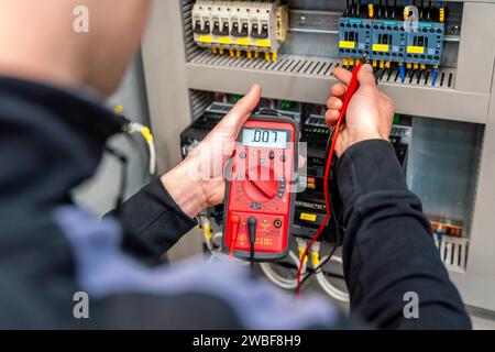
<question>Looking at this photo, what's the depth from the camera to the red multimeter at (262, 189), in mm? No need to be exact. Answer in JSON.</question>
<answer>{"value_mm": 1280}</answer>
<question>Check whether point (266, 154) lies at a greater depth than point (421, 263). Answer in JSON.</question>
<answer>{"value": true}</answer>
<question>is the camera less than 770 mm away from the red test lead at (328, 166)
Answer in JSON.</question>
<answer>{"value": false}</answer>
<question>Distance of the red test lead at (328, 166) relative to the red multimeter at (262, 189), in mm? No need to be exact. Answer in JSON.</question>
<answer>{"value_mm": 96}</answer>
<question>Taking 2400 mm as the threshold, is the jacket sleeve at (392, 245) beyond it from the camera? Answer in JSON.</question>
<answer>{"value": false}</answer>
